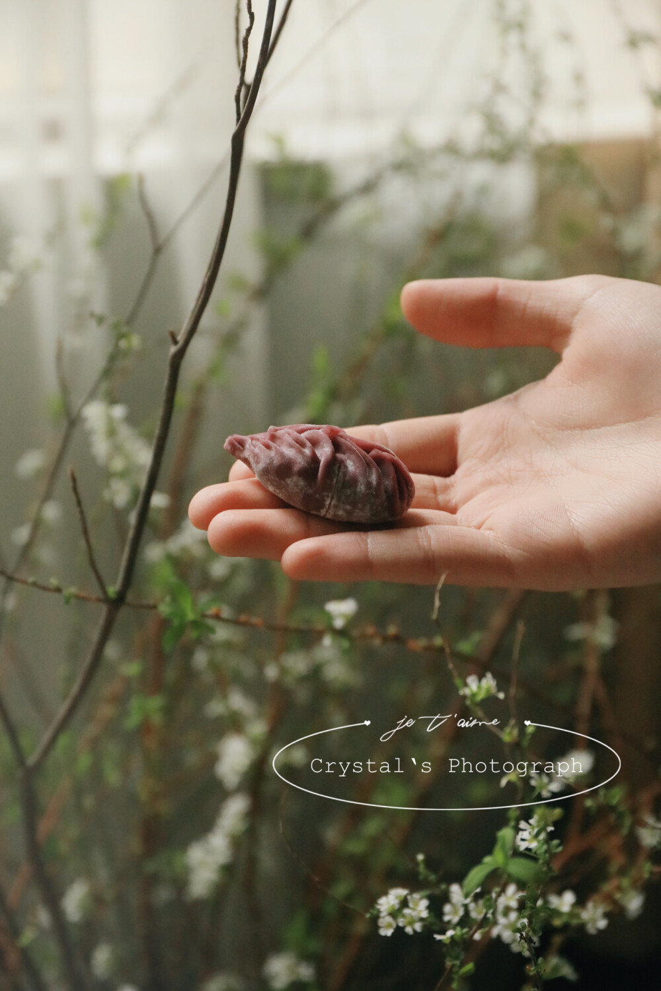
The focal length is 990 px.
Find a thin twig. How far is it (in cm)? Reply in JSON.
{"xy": [86, 534], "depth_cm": 31.5}
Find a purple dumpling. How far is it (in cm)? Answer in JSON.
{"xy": [328, 473], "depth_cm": 33.5}
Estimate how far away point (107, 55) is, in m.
0.500
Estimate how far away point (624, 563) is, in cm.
33.0
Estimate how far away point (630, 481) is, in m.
0.339
